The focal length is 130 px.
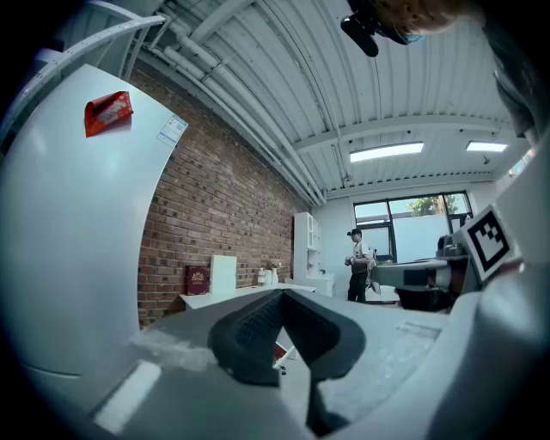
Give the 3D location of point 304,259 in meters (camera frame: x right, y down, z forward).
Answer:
(0.432, 0.580, 2.068)

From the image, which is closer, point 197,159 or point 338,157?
point 197,159

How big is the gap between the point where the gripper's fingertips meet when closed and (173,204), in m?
1.057

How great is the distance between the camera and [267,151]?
65.37 inches

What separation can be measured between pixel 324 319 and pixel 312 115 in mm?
2119

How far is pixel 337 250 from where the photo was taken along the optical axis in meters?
2.894

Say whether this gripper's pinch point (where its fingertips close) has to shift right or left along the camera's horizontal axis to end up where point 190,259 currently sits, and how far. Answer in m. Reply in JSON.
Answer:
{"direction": "left", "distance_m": 0.684}

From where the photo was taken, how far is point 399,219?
2.568m

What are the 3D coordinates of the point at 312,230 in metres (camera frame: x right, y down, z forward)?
(0.633, 0.128, 2.363)

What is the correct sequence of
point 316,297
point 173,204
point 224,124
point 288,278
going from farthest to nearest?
1. point 288,278
2. point 224,124
3. point 173,204
4. point 316,297

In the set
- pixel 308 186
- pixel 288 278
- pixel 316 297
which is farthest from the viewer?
pixel 308 186

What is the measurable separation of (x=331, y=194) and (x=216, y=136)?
2941 millimetres

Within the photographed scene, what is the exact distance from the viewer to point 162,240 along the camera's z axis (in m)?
0.714

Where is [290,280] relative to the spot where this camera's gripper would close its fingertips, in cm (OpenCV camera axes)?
(17.1, 81.7, 177.9)

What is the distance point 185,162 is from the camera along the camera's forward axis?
872mm

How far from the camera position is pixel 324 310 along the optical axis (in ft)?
0.233

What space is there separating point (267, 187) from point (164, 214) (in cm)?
136.4

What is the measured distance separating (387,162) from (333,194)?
1.477 meters

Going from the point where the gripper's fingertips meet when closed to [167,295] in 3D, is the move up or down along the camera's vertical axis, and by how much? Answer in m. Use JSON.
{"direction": "down", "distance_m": 0.443}

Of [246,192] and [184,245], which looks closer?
[184,245]

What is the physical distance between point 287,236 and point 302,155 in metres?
1.500

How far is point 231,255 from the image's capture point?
1213 mm

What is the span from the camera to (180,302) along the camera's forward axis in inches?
28.98

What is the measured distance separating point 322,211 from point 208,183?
286.5 cm

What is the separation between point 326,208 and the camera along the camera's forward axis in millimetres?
3273

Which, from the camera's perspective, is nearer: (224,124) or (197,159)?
(197,159)

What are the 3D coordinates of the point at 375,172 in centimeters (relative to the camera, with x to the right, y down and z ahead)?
(218.0, -115.7, 238.5)
